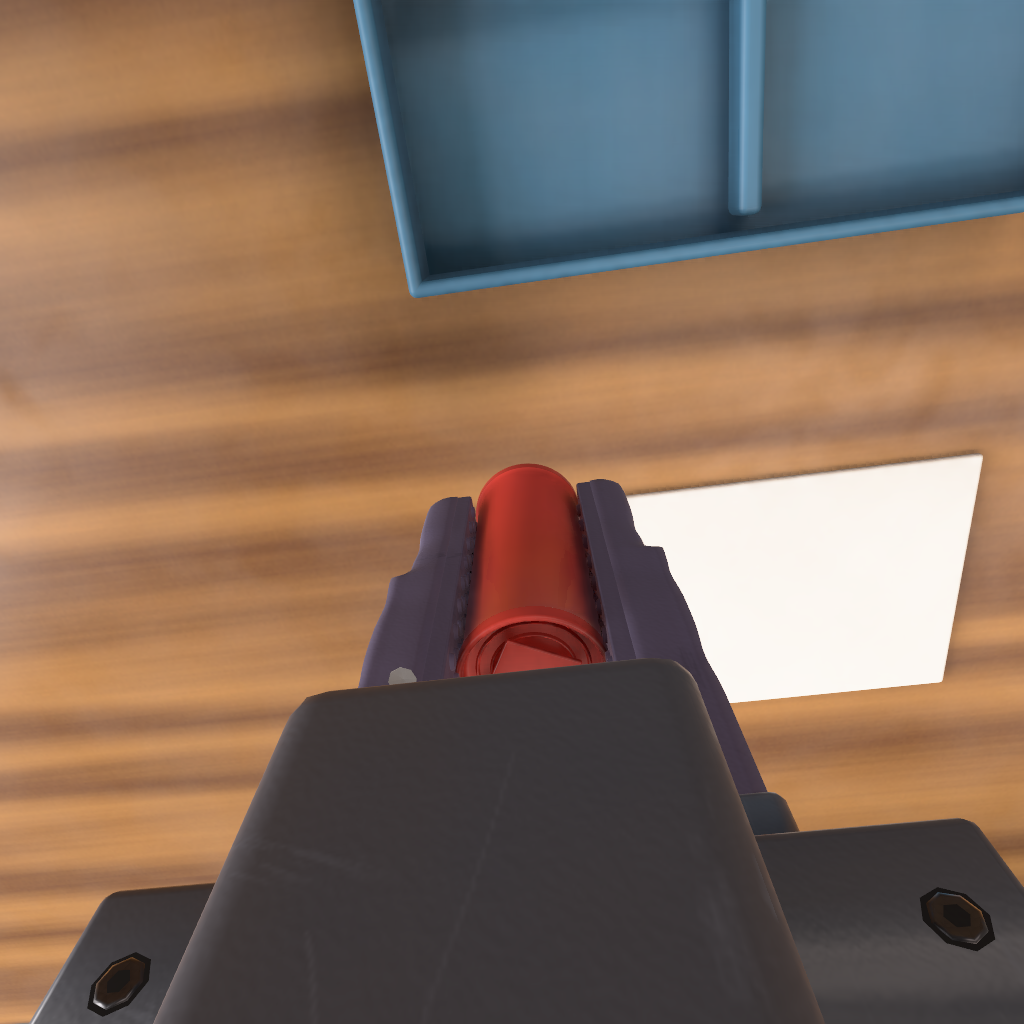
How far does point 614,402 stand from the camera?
221 millimetres

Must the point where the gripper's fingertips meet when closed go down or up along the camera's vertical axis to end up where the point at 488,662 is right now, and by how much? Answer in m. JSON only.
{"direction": "down", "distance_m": 0.025}

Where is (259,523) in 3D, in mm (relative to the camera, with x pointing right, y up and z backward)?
(-93, -4, -241)

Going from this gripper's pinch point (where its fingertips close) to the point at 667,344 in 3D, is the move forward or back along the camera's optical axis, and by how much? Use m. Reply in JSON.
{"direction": "forward", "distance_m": 0.044}

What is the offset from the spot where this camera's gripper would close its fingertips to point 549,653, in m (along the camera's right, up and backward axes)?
(0.002, -0.023, 0.056)

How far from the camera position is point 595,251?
181mm

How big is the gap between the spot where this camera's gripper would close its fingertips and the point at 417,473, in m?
0.075

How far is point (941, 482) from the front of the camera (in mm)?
229

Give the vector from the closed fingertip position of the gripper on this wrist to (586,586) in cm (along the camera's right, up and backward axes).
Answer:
(1.0, -1.3, 4.2)

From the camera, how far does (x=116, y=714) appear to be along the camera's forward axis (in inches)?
11.04

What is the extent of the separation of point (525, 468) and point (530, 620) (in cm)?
6.7

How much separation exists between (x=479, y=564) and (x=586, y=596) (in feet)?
0.082

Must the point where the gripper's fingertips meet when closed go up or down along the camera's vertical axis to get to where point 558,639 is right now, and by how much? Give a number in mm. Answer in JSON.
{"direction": "down", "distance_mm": 20}

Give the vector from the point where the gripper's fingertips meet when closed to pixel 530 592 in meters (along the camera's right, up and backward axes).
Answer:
(-0.001, -0.013, 0.053)

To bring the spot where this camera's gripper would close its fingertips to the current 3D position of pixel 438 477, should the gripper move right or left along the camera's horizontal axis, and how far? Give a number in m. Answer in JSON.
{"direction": "left", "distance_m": 0.030}

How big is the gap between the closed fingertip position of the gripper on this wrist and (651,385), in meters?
0.079

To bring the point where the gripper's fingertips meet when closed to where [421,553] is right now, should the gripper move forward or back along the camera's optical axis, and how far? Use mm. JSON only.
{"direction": "back", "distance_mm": 28}

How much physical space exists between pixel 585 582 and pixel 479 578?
0.82 inches

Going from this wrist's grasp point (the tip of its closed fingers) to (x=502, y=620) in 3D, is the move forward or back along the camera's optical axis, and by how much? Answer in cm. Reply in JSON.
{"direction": "back", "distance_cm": 6.1}

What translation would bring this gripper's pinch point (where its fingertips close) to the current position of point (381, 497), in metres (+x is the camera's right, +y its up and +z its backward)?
(-0.051, 0.007, -0.068)
